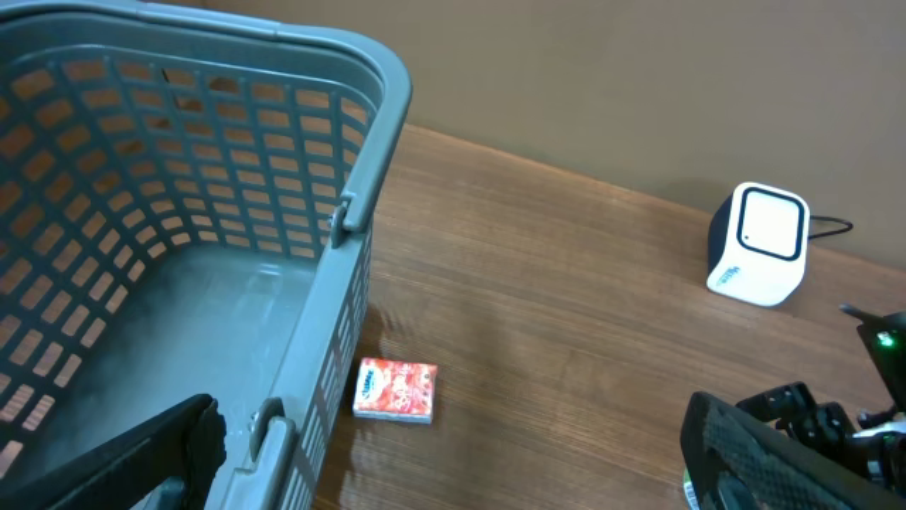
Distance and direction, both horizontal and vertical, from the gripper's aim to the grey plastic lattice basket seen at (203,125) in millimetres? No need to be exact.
You'd go 213 mm to the left and 2 mm up.

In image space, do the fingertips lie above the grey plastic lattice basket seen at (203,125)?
No.

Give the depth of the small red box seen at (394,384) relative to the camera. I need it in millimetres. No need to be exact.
429 mm from the camera.

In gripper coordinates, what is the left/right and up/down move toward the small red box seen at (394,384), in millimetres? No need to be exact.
In gripper coordinates, pointing the fingers straight at the small red box seen at (394,384) calls for a shift of 56 mm to the left and 224 mm down.

